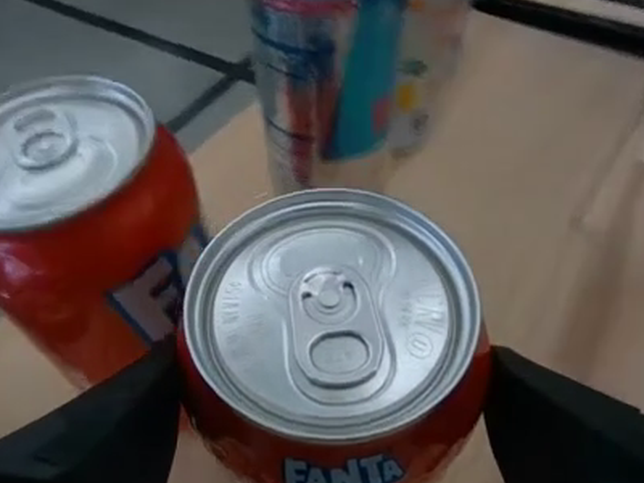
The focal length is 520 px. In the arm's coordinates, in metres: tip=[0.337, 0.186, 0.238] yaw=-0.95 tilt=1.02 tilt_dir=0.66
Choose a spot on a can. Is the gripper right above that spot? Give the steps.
Can: pixel (330, 321)
Spot straight below the gripper: (344, 377)
Error right in the image ≈ -0.002 m
Error up in the image ≈ -0.001 m
Image right, in the arm's axes = (cos(yaw), sin(yaw)) = (cos(-0.95), sin(-0.95)) = (0.582, -0.813)
Image up, in the arm's axes = (-sin(yaw), cos(yaw)) = (0.813, 0.582)
Move = error right · image right + error up · image up = -0.002 · (0.582, -0.813) + (-0.001) · (0.813, 0.582) = (-0.002, 0.001) m
Target = tip + move = (0.337, 0.186) + (-0.002, 0.001) = (0.335, 0.187) m
Distance to move = √((-0.002)² + 0.001²) = 0.002 m
Lined up (within 0.02 m)? 0.002 < 0.02, so yes
